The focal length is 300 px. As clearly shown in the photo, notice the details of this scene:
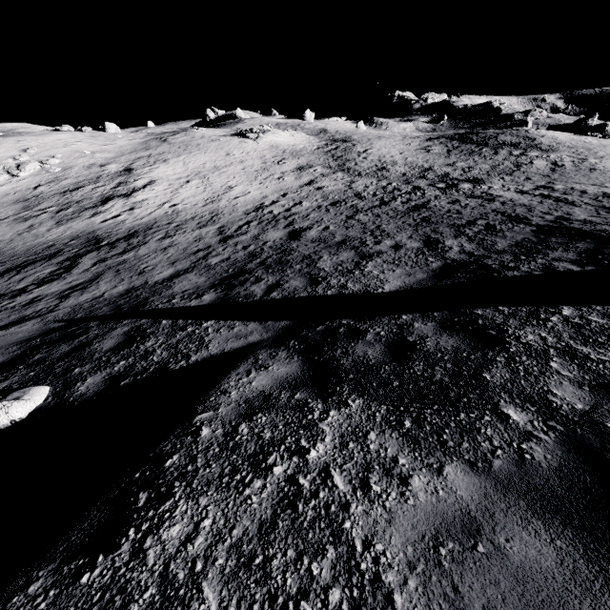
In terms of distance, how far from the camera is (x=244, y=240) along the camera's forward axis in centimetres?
1269

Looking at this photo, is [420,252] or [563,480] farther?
[420,252]

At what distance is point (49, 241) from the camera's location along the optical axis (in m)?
15.6

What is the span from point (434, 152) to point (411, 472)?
1338 inches

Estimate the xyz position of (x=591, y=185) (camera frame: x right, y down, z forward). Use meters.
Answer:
(14.47, -6.04, 15.41)

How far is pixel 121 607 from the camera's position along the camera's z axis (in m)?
1.49

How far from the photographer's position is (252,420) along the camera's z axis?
9.55 ft

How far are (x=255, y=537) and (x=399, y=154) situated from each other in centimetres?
3405

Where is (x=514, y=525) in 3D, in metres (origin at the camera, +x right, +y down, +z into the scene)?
(1.19, 1.25, 1.73)

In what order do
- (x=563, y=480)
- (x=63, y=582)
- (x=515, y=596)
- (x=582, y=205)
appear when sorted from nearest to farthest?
1. (x=515, y=596)
2. (x=63, y=582)
3. (x=563, y=480)
4. (x=582, y=205)

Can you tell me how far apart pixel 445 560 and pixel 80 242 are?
18312mm

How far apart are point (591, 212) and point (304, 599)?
13910mm

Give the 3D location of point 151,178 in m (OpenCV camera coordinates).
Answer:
(-12.49, -10.25, 24.75)

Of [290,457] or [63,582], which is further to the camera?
[290,457]

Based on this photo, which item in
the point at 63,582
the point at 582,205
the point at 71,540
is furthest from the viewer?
the point at 582,205

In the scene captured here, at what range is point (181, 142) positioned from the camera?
3456 centimetres

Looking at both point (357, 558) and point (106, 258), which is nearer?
point (357, 558)

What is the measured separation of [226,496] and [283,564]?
2.06ft

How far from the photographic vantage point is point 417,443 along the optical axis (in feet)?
8.05

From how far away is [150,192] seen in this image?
22.0 meters

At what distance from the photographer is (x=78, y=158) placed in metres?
28.4

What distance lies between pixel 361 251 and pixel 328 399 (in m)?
6.74

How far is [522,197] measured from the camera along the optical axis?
45.1 feet
